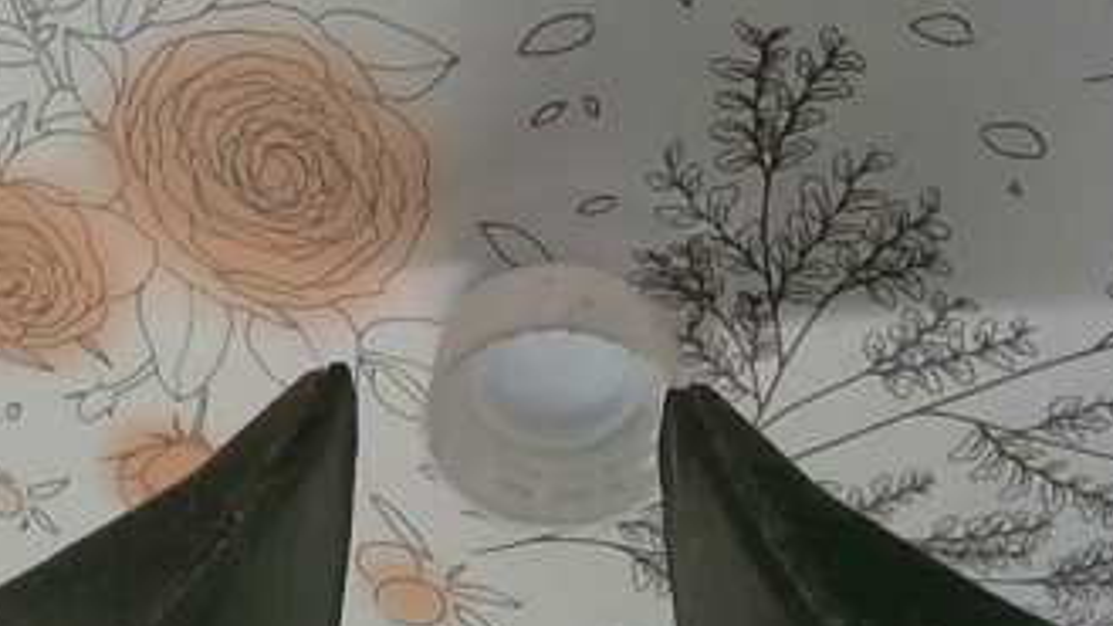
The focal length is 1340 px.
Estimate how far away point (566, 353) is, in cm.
14.5
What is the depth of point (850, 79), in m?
0.141
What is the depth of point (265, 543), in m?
0.097
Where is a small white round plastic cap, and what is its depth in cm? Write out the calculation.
Position in the image: (556, 367)
Edge pixels: (524, 518), (579, 267)
Apparent span = sqrt((579 - 524)^2 + (518 - 267)^2) = 257 px
Real span ≈ 3.0 cm
Distance from the camera = focal length * real span / apparent span = 1340 * 3.0 / 257 = 15.6 cm
